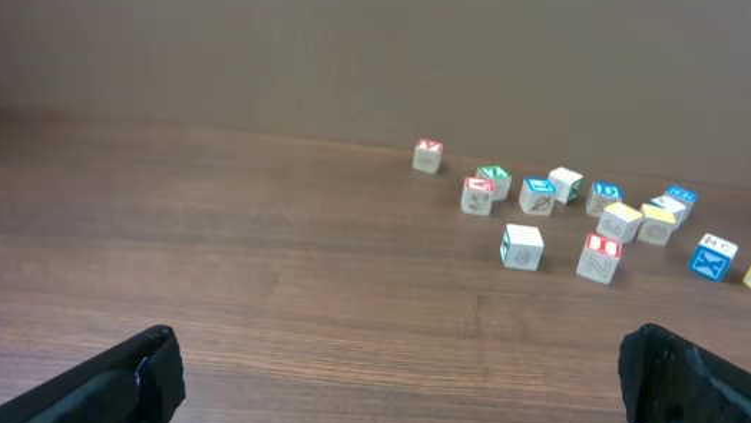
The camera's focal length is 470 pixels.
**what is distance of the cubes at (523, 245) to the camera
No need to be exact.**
~41 centimetres.

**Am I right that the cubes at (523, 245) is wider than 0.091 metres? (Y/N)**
N.

